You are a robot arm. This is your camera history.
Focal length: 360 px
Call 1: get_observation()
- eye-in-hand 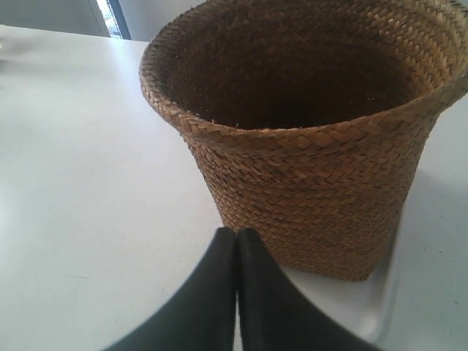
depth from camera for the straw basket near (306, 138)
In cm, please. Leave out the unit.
19.9
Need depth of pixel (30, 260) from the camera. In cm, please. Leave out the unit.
45.2
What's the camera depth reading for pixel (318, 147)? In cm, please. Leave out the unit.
20.1
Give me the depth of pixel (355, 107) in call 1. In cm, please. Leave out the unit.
43.8
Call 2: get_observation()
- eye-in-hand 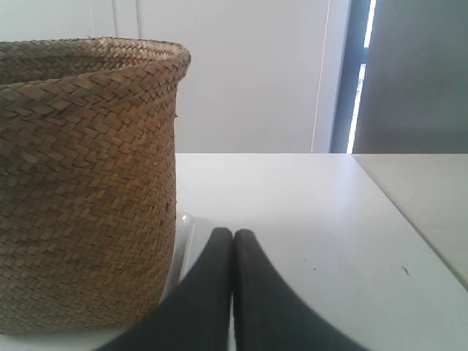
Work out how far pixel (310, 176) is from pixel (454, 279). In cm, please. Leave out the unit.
28.3
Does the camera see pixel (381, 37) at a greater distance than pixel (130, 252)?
yes
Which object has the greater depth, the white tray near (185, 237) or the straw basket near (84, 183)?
white tray
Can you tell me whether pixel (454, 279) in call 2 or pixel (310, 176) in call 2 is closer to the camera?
pixel (454, 279) in call 2
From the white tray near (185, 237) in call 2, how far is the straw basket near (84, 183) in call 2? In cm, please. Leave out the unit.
24.2
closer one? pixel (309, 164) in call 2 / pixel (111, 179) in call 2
pixel (111, 179) in call 2
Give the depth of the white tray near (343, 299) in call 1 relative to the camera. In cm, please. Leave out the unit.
36.2
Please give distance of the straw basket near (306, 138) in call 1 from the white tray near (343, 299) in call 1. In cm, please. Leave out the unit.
23.3
